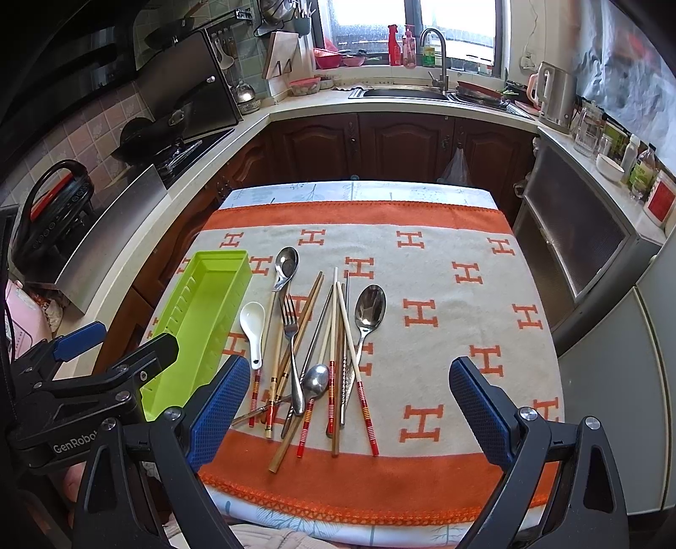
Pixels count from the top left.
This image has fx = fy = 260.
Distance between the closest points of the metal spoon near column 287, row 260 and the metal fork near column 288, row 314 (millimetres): 23
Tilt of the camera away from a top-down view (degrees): 41
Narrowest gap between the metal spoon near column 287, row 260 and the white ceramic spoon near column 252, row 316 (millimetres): 34
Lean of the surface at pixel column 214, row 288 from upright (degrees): 89
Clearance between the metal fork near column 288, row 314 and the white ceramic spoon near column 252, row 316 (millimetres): 24
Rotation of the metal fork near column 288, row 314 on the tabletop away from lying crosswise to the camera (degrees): 78
